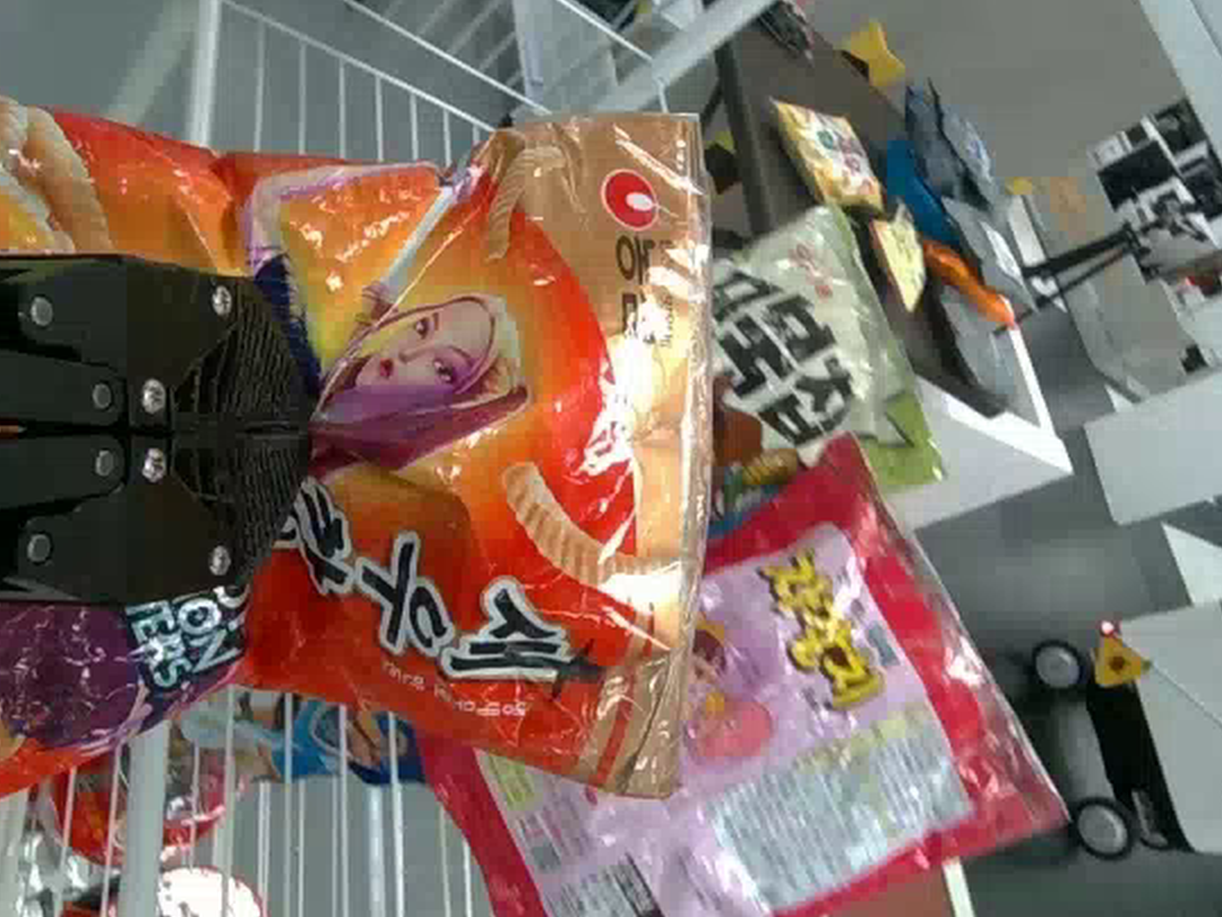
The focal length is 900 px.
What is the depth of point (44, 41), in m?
1.449
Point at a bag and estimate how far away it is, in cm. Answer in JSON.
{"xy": [856, 752], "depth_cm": 35.7}
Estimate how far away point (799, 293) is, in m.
0.438
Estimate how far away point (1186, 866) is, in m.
3.428
